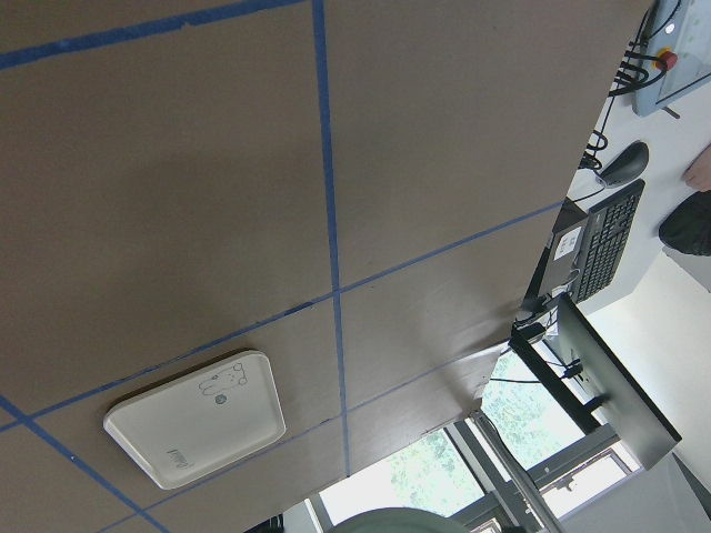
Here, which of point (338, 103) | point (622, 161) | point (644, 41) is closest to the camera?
point (338, 103)

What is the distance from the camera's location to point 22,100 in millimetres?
358

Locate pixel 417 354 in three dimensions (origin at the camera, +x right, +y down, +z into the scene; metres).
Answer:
(0.116, 0.163, 0.972)

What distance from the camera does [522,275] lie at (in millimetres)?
939

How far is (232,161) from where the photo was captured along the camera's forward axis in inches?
18.66

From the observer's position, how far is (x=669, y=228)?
1368 millimetres

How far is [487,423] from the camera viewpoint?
1.38 m

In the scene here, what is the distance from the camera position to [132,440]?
72.3 centimetres

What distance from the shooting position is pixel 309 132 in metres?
0.49

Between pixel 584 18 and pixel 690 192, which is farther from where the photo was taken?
pixel 690 192

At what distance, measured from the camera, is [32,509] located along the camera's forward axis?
2.423ft

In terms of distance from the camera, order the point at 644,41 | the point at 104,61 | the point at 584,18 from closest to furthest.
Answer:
the point at 104,61 → the point at 584,18 → the point at 644,41

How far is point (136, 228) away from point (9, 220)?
0.324 feet

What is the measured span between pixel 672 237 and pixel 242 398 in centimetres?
121.0

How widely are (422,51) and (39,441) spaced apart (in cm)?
63.5

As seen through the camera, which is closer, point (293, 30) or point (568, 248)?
point (293, 30)

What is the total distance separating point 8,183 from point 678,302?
8.307 ft

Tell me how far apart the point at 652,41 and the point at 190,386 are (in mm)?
833

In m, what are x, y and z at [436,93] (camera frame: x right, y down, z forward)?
(0.083, -0.180, 0.530)

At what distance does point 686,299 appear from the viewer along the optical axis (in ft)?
7.30

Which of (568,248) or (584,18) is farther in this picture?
(568,248)

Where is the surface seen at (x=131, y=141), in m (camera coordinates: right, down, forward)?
(-0.181, -0.103, 0.417)

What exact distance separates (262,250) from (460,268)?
1.176ft
